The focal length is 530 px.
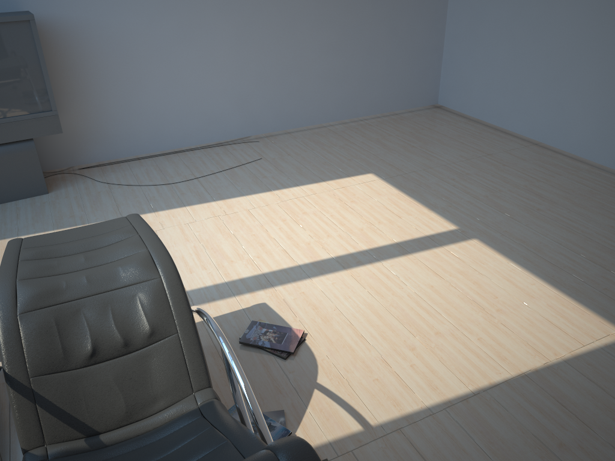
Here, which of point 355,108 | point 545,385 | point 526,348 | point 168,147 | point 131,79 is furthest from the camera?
point 355,108

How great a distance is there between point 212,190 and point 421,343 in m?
2.50

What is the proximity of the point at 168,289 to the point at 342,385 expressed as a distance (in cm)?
99

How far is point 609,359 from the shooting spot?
273cm

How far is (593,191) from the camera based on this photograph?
4507 mm

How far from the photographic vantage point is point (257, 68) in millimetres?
5523

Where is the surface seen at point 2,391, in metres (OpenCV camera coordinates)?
(-1.50, 0.79, 2.61)

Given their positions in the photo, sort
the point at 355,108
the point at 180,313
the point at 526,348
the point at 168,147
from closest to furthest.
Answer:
the point at 180,313 < the point at 526,348 < the point at 168,147 < the point at 355,108

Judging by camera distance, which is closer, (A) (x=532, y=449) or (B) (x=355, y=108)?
(A) (x=532, y=449)

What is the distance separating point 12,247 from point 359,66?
178 inches

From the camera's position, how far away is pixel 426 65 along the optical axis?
21.2 feet

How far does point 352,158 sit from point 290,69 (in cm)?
126

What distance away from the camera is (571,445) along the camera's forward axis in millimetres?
2283

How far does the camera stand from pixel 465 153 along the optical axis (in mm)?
5354

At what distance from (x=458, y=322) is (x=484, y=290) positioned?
39 centimetres

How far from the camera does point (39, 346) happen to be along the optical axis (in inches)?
79.1

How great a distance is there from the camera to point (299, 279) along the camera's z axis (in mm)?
3426

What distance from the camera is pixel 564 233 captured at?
3.89 metres

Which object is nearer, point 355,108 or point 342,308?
point 342,308

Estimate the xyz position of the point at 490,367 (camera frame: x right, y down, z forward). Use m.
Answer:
(0.93, 0.70, 2.70)

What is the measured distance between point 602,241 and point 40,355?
3592mm

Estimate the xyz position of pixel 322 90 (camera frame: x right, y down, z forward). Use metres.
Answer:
(0.16, -1.56, 5.97)

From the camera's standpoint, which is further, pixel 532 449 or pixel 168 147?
pixel 168 147
